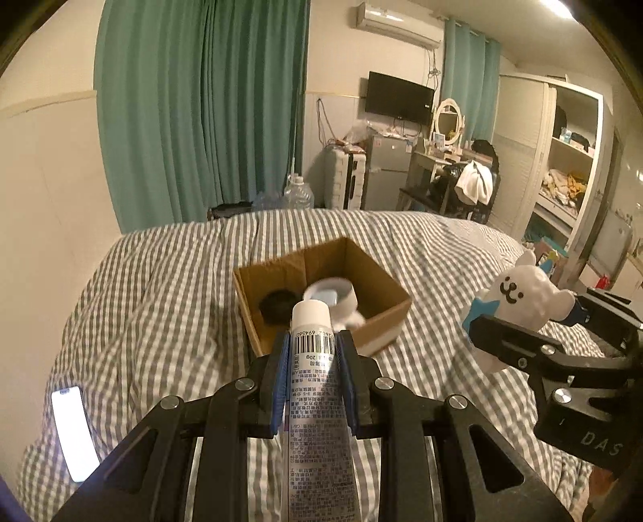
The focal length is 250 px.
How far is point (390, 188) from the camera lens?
80.42 inches

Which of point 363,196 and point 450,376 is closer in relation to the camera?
point 450,376

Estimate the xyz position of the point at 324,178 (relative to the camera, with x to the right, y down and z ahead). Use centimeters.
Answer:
(9.2, -86.0, 213.9)

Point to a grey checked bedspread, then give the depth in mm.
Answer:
[161, 301], 368 mm

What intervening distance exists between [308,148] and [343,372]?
2.22 metres

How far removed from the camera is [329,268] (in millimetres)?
460

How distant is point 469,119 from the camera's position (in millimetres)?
1942

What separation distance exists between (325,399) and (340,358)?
20 mm

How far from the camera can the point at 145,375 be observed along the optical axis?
0.26 m

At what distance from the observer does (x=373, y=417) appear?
67mm

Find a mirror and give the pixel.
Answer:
(447, 122)

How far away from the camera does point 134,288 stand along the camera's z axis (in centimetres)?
40.4

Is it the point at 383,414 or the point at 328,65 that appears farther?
the point at 328,65

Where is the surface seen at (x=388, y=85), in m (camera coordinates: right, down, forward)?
(0.683, -1.729, 1.715)

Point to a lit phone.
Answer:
(74, 434)

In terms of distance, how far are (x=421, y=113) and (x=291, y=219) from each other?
221.6 centimetres

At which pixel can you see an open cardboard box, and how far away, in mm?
(381, 286), 379 mm

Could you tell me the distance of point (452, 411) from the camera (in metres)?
0.06

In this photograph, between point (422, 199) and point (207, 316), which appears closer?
point (207, 316)

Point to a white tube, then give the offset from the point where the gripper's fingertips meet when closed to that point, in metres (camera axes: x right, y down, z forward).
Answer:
[318,402], offset (0.002, 0.016, -0.042)

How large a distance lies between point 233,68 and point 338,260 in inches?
77.05

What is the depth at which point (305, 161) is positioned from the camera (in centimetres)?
203.9
